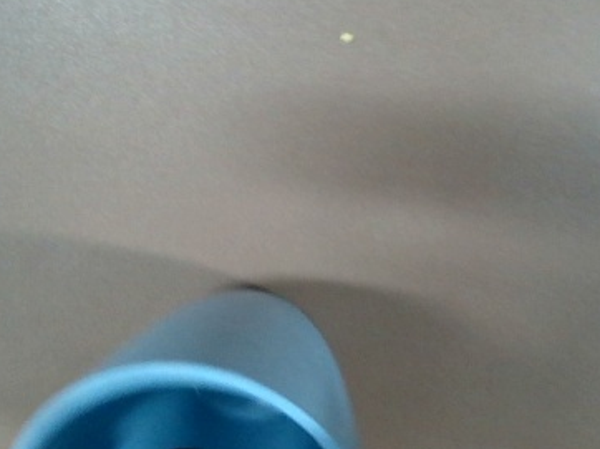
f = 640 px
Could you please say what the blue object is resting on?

A plain brownish-grey surface

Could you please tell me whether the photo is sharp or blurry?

The photo is somewhat blurry.

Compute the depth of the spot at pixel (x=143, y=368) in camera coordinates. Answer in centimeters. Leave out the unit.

14.3

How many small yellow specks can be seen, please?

One

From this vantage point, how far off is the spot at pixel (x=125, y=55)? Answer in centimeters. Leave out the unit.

21.1

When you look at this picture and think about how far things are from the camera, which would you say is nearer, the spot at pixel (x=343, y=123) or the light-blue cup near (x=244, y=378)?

light-blue cup near (x=244, y=378)

